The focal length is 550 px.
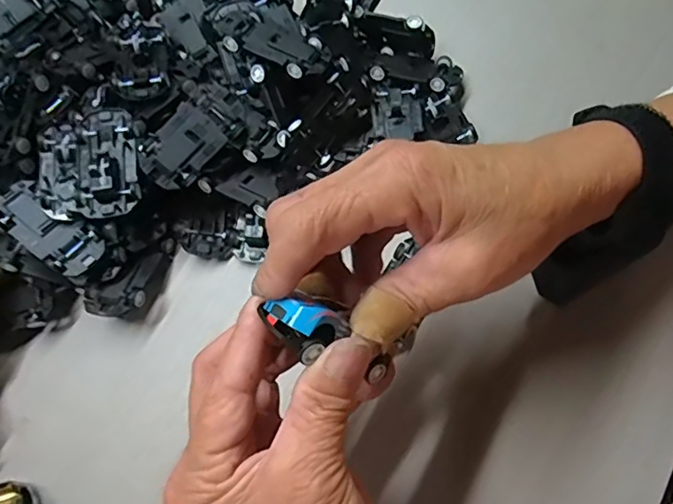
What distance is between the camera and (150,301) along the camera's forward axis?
339 mm

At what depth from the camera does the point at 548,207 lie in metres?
0.194

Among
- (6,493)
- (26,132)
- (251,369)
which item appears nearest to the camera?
(251,369)

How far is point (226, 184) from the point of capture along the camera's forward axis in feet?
1.080

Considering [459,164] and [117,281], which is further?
[117,281]

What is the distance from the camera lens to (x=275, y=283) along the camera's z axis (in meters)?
0.195

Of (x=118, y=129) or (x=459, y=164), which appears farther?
(x=118, y=129)

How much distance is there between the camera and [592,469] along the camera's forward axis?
283 mm

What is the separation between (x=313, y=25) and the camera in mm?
337

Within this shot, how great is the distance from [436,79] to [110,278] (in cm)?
22.5

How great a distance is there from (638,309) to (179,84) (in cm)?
30.3

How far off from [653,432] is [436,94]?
0.235 meters

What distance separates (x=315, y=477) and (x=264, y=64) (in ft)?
0.749

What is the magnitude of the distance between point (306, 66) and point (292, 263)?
0.170 metres

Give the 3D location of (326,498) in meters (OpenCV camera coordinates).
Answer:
(-0.003, 0.085, 0.189)

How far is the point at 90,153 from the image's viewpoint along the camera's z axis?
0.316 metres

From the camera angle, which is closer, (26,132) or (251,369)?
(251,369)

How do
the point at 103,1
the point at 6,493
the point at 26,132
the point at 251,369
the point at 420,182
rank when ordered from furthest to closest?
the point at 103,1 > the point at 26,132 > the point at 6,493 > the point at 251,369 > the point at 420,182

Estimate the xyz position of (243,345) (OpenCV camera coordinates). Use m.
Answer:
(-0.033, 0.035, 0.209)

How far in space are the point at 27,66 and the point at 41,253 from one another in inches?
4.55

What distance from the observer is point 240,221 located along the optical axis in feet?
1.109

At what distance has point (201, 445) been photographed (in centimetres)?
20.1

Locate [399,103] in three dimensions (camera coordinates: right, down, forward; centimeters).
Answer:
(4.0, -9.2, 33.9)
